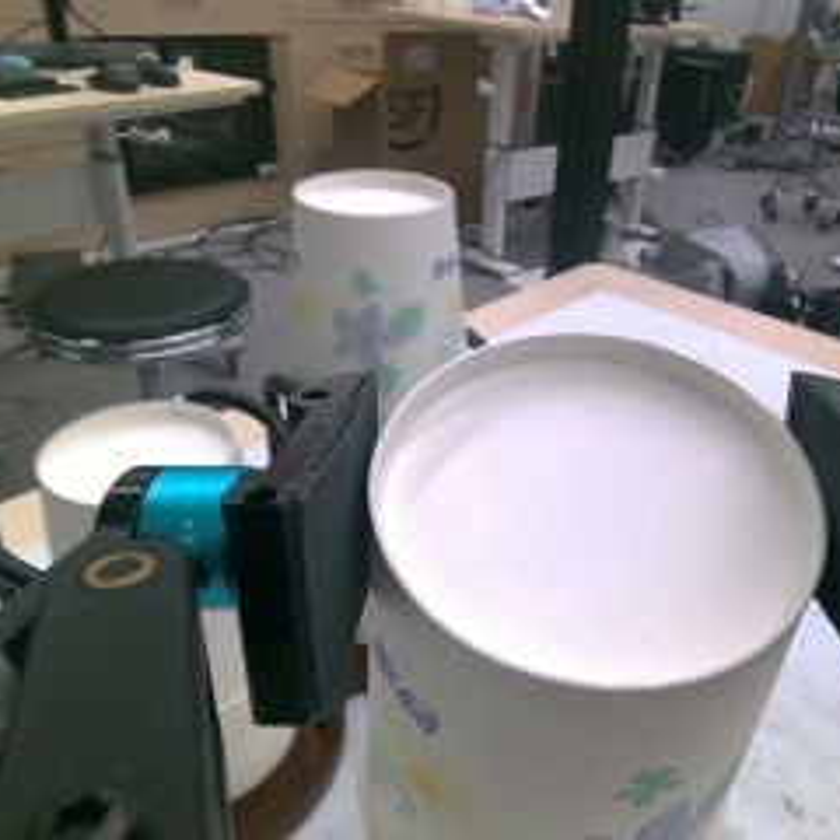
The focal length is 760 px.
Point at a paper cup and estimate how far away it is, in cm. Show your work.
Position in the image: (376, 278)
Edges: (295, 295), (460, 295)
Size in the image = 460 − 295 = 165 px
True size ≈ 5.5 cm
Distance from the camera = focal length × true size / size in the image = 760 × 5.5 / 165 = 25.3 cm
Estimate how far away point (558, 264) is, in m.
1.536
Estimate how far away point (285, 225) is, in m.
2.757
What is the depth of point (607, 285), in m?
0.761
